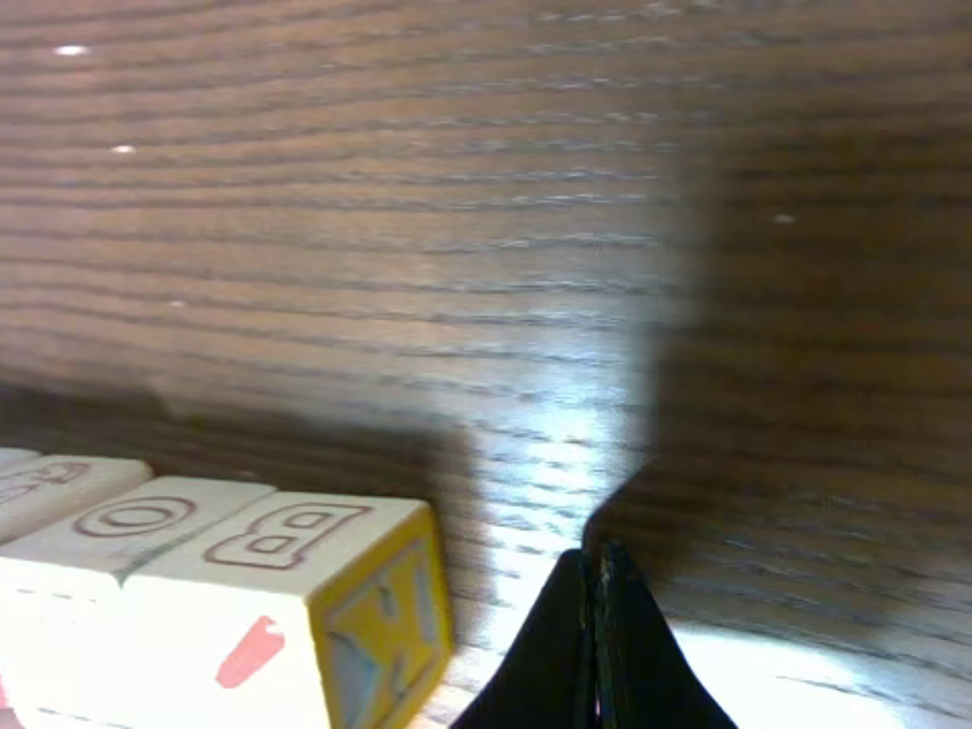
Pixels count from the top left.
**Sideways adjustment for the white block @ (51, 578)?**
7.4 centimetres to the left.

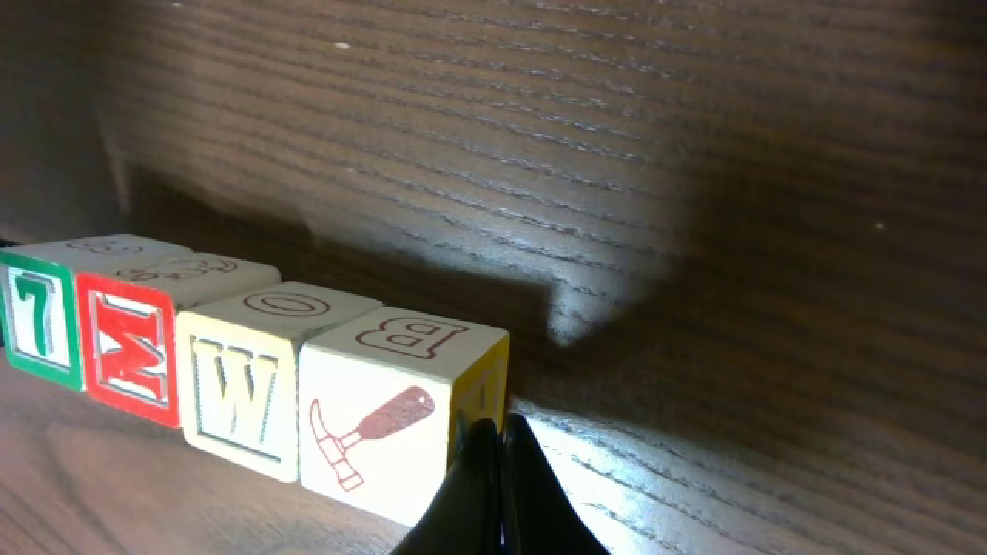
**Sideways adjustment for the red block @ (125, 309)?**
7.3 centimetres to the left.

